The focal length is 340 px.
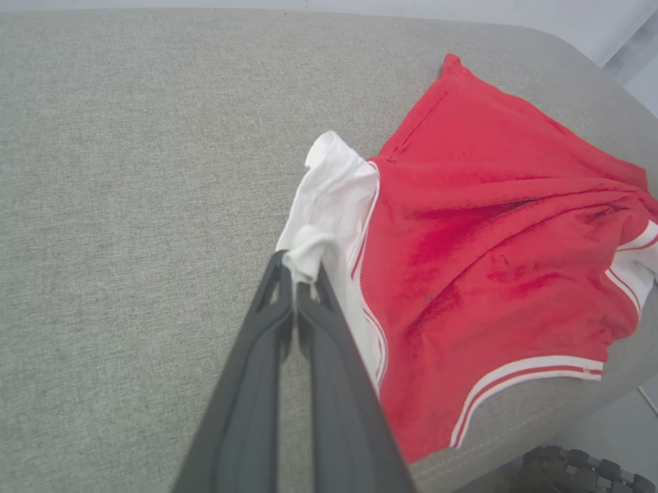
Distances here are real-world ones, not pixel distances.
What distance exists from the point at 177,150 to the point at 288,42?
0.656 ft

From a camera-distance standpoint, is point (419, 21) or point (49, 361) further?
point (419, 21)

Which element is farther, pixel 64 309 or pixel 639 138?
pixel 639 138

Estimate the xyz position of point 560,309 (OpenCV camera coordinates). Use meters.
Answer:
(0.174, 0.047, 0.261)

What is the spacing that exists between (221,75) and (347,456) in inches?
12.87

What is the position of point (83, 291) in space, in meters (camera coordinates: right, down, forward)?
(-0.141, 0.026, 0.186)

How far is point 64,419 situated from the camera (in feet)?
0.531

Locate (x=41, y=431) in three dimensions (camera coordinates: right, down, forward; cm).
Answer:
(-14.3, 9.3, 15.7)

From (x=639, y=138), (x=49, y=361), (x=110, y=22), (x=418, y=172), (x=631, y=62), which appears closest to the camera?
(x=49, y=361)

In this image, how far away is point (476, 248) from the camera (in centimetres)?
25.6

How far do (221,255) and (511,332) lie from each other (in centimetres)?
20.9

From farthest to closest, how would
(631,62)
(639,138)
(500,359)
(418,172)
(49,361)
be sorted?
1. (631,62)
2. (639,138)
3. (418,172)
4. (500,359)
5. (49,361)

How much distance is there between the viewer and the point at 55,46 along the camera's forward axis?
0.921 ft

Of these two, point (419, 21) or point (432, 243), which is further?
point (419, 21)

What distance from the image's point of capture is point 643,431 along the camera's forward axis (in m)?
0.686

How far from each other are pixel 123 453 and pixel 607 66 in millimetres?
1434

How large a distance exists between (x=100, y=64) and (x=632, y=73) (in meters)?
1.336

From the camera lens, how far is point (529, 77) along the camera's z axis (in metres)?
0.436

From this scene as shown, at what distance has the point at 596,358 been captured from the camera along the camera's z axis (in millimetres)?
263

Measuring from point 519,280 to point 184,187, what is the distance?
256 millimetres

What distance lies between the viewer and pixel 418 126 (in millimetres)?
317

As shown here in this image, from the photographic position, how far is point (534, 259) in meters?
0.261

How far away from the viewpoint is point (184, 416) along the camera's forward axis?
179 mm
